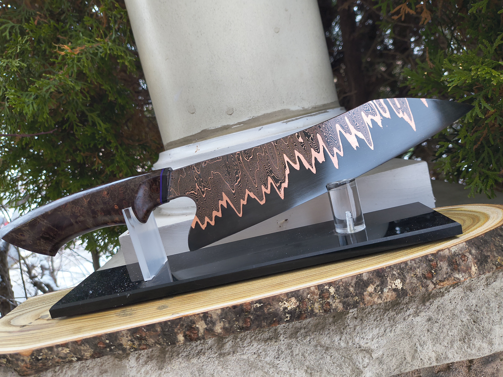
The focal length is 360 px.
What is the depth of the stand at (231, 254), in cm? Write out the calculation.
Opposite edges: (55, 302), (450, 220)
True span ≈ 31.0 cm
Span in pixels = √((450 - 55)² + (302 - 220)²) = 403 px
Depth = focal length × true span / span in pixels = 360 × 31.0 / 403 = 27.7 cm
